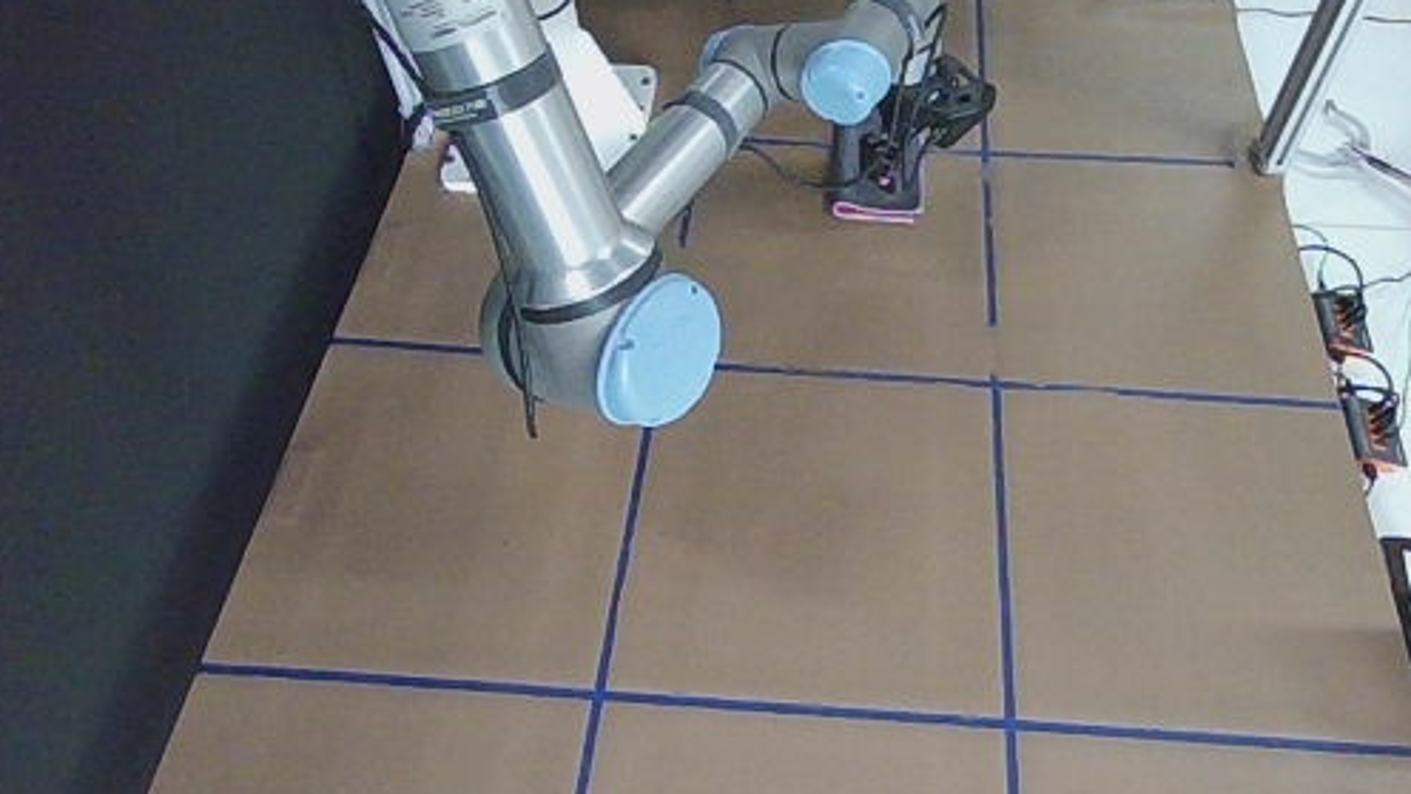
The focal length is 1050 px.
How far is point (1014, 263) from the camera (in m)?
1.350
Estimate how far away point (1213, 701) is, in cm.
102.0
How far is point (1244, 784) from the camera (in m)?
0.973
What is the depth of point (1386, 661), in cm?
103.8
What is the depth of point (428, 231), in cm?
137.2
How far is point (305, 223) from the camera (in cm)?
138.2
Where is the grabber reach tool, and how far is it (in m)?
(1349, 138), 1.626 m
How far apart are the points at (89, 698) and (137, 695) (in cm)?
8.0
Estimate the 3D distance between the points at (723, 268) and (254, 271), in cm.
56.2
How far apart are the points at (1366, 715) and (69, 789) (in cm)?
124.7
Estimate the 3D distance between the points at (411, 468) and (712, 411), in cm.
34.1
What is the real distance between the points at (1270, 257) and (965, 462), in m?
0.520
